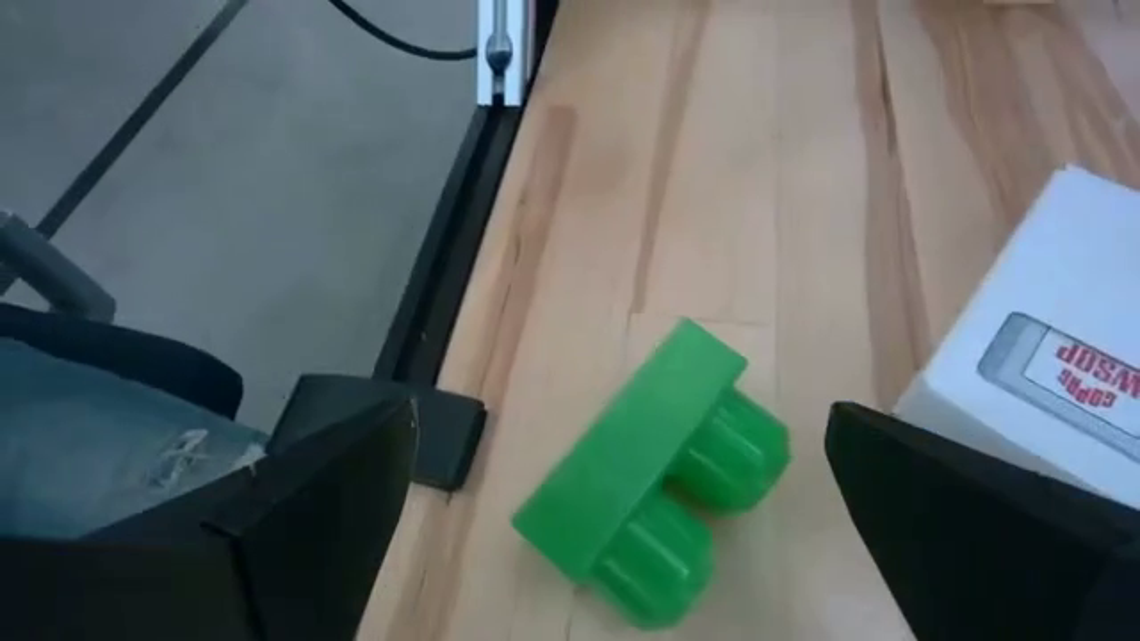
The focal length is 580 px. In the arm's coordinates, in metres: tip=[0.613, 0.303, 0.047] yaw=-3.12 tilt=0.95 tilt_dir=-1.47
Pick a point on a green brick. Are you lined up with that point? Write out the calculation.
Green brick: pixel (654, 472)
Where the gripper would land, going straight down: (628, 452)
Offset right in the image ≈ 0.006 m
Offset up in the image ≈ -0.004 m
Image right, in the arm's axes = (cos(yaw), sin(yaw)) = (cos(-3.12), sin(-3.12)) = (-1.000, -0.022)
Image up, in the arm's axes = (-sin(yaw), cos(yaw)) = (0.022, -1.000)
Move = offset right · image right + offset up · image up = 0.006 · (-1.000, -0.022) + (-0.004) · (0.022, -1.000) = (-0.006, 0.004) m
Target = tip + move = (0.613, 0.303) + (-0.006, 0.004) = (0.607, 0.307) m
Length of the move = √((-0.006)² + 0.004²) = 0.007 m
Lined up (within 0.02 m)? 0.007 < 0.02, so yes
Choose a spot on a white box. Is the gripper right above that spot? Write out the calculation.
White box: pixel (1053, 357)
Where the gripper would land, going straight down: (628, 452)
Offset right in the image ≈ 0.103 m
Offset up in the image ≈ 0.025 m
Image right, in the arm's axes = (cos(yaw), sin(yaw)) = (cos(-3.12), sin(-3.12)) = (-1.000, -0.022)
Image up, in the arm's axes = (-sin(yaw), cos(yaw)) = (0.022, -1.000)
Move = offset right · image right + offset up · image up = 0.103 · (-1.000, -0.022) + 0.025 · (0.022, -1.000) = (-0.102, -0.027) m
Target = tip + move = (0.613, 0.303) + (-0.102, -0.027) = (0.511, 0.276) m
Length of the move = √((-0.102)² + (-0.027)²) = 0.106 m
Lined up (within 0.02 m)? 0.106 ≥ 0.02, so no
